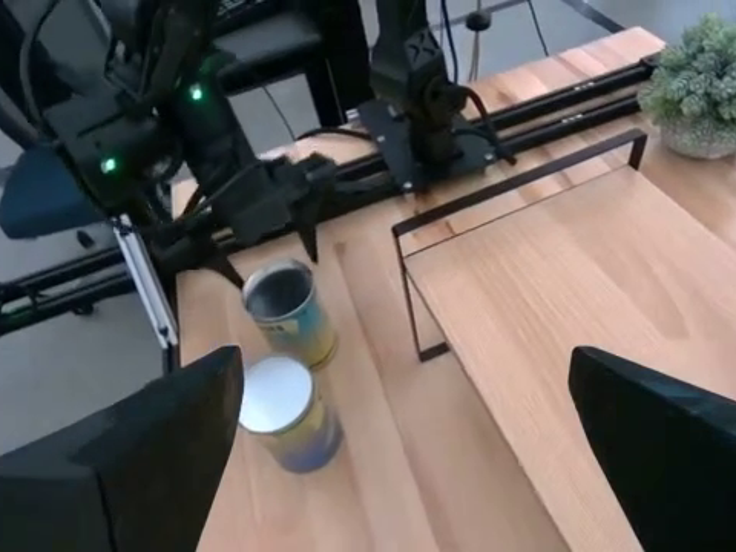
- Please estimate how far the can at (287, 414) lies ahead of the gripper tips along its pointing axis. Use centimeters.
= 21.3
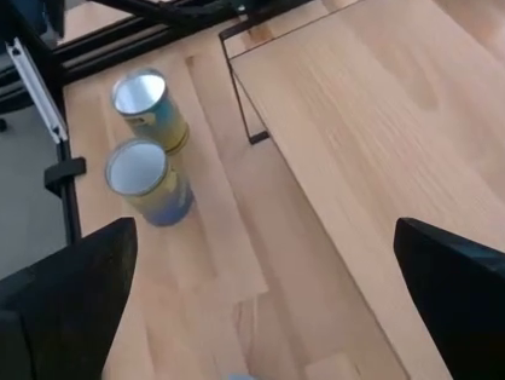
- Please estimate how far the can at (145, 179) lies ahead of the gripper tips along its pointing axis. Use centimeters.
= 26.8
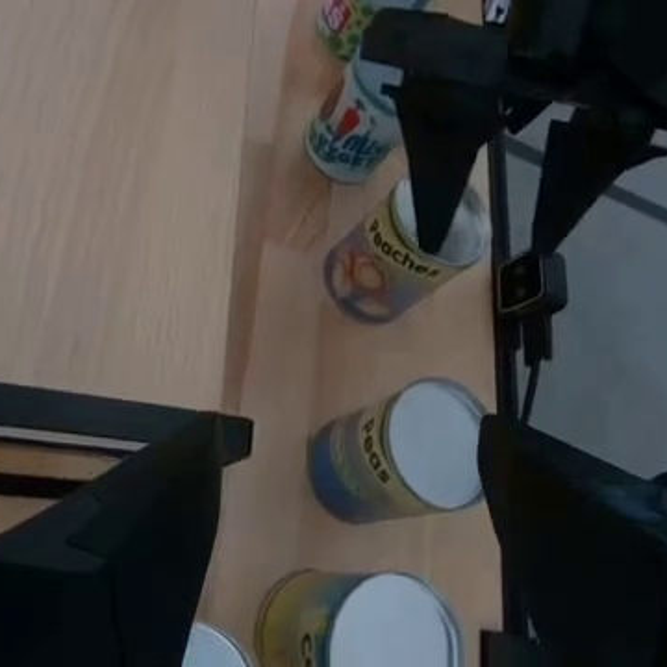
- Please estimate how far the white-topped can at (343, 619) lies ahead of the gripper tips along its pointing axis. Use centimeters.
= 10.5
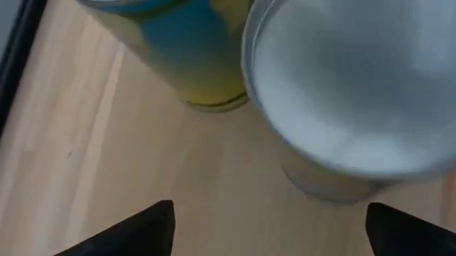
- Please estimate how far the can at (177, 28) lies ahead of the gripper tips along its pointing axis. Use centimeters.
= 1.9
